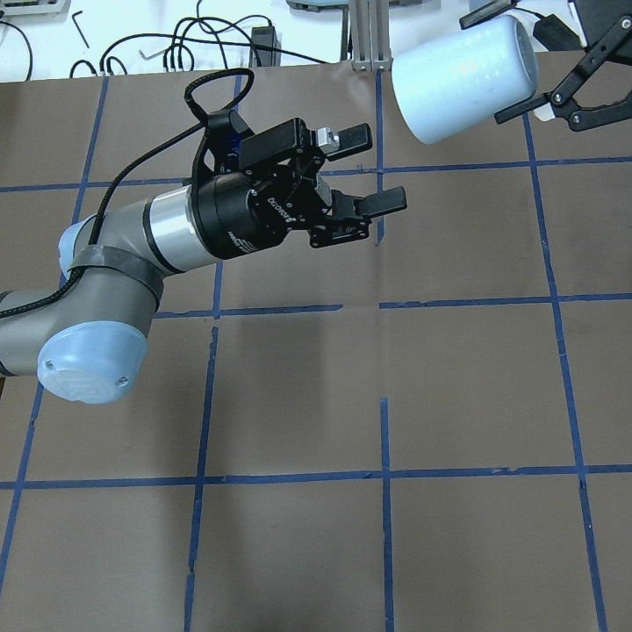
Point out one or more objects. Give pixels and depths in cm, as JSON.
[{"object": "coiled black cables", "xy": [254, 33], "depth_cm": 121.1}, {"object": "aluminium frame post", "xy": [369, 19], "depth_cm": 97.2}]
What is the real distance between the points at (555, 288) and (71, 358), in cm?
64.5
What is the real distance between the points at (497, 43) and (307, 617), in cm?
64.1
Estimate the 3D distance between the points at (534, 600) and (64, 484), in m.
0.608
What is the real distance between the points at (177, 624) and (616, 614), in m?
0.512
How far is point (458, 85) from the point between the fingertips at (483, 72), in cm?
3.2
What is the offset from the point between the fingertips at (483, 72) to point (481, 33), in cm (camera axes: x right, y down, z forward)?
-0.7, -1.3, -3.1
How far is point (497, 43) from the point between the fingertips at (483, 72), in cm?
3.8
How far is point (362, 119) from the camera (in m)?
1.031
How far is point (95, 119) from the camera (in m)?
1.058
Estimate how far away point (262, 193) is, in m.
0.519
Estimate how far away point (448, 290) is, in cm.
88.8
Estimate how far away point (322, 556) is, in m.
0.749
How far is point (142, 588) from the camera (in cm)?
74.4
